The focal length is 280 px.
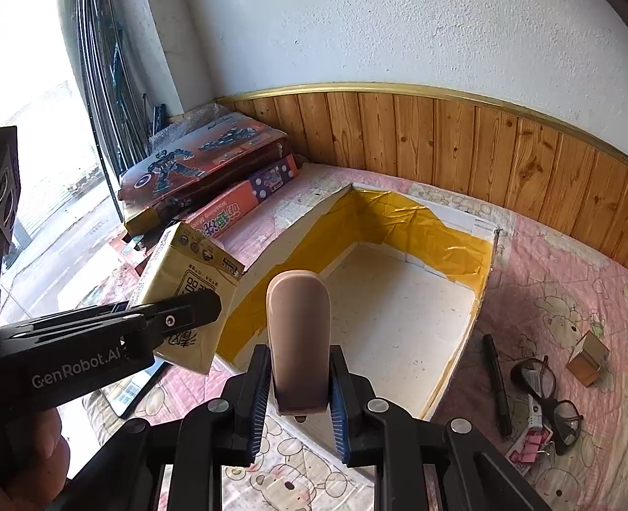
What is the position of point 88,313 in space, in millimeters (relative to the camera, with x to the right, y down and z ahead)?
(-128, 30, 116)

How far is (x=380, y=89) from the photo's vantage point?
1.748ft

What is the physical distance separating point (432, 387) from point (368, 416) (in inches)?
10.05

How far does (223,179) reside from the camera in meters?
0.601

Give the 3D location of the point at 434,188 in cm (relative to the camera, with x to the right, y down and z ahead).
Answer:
(27.6, -15.7, 58.4)

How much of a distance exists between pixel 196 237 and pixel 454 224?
0.311 meters

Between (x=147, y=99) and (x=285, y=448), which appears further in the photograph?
(x=147, y=99)

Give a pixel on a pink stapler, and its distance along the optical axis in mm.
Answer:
(299, 335), 96 mm

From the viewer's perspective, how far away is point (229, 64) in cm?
70.5

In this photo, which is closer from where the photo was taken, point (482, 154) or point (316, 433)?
point (316, 433)

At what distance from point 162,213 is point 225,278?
49.4 centimetres

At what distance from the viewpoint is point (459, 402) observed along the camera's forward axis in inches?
9.91

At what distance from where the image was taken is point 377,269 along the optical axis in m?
0.425

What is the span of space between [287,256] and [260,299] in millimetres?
64

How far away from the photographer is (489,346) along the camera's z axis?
28.6 cm

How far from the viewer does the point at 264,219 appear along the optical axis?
59.0 cm

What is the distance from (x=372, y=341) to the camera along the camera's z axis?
33.5cm
